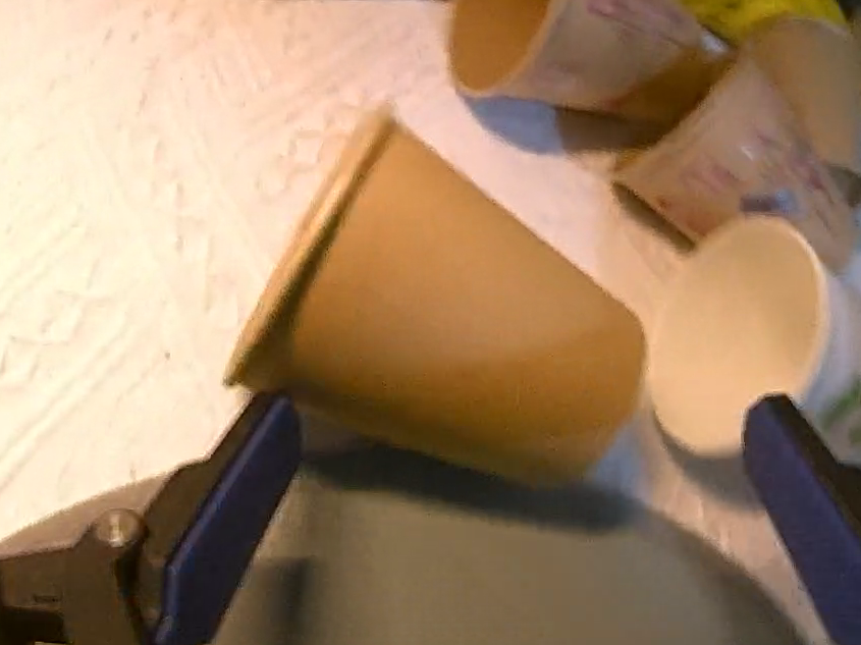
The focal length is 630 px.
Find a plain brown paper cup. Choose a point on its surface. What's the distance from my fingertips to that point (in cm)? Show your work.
Where the fingertips would meet: at (514, 400), depth ~ 13.1 cm
Plain brown paper cup: at (416, 316), depth ~ 10.8 cm
Forward = object depth - fingertip depth = 10.8 - 13.1 = -2.3 cm
Right of the fingertips ~ -1.7 cm
Down from the fingertips ~ -2.1 cm
Distance = sqrt(forward**2 + right**2 + down**2) = sqrt((-2.3)**2 + (-1.7)**2 + (-2.1)**2) = 3.5 cm
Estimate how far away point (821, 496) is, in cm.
8.3
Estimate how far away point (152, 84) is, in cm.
16.7
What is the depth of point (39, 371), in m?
0.116
